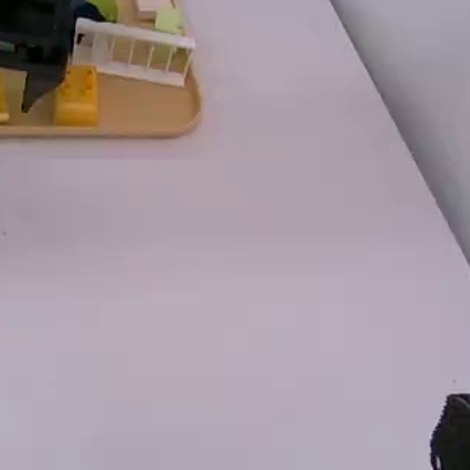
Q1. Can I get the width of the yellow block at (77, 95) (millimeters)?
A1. 32 mm

